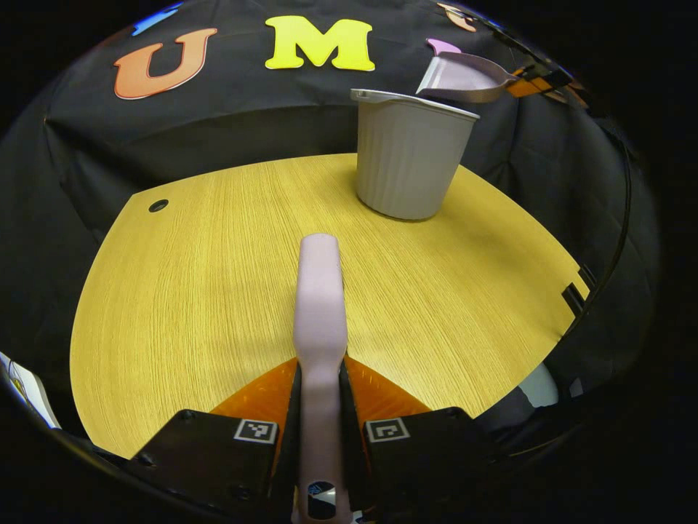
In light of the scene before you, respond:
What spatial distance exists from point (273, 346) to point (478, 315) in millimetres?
291

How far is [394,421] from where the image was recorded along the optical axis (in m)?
0.07

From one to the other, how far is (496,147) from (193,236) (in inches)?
51.09

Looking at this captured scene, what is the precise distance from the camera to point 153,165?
438 mm

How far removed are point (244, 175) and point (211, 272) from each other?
1.219 ft

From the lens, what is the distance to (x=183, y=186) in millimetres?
475

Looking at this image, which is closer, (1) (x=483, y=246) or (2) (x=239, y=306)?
(2) (x=239, y=306)

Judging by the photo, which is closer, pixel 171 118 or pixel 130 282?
pixel 130 282

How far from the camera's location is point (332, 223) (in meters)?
0.40

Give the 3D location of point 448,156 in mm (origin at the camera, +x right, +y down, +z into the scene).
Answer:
(170, -196, 318)

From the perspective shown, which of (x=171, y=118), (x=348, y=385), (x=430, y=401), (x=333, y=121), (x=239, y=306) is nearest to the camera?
(x=348, y=385)

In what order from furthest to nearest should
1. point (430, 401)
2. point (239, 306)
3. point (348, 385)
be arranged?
point (239, 306) > point (430, 401) > point (348, 385)

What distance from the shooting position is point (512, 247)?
0.43m

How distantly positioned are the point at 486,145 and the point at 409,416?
1.20 meters

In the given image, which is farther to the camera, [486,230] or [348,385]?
[486,230]

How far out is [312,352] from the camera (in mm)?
124

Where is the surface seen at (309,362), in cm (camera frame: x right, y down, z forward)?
(-2.2, 6.7, 12.3)

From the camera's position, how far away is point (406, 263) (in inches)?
14.01

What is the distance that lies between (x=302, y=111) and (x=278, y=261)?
0.55 metres

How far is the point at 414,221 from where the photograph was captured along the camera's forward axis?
1.440 ft

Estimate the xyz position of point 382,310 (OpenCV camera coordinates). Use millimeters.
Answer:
(44, 71, 292)

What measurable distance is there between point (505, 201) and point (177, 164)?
103.6cm

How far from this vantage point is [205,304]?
259mm
